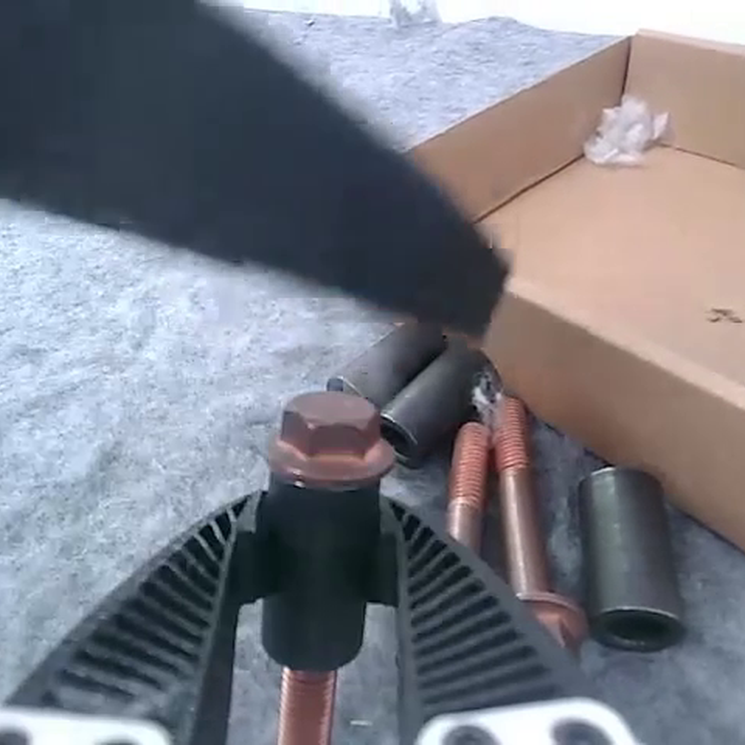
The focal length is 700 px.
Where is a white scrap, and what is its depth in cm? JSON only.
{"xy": [630, 128], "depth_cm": 27.6}
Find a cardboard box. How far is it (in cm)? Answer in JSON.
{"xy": [665, 283], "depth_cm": 22.4}
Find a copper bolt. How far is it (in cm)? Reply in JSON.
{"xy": [557, 613], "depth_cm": 13.9}
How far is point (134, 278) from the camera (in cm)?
27.6
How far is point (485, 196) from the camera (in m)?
0.261
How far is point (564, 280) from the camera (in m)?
0.233
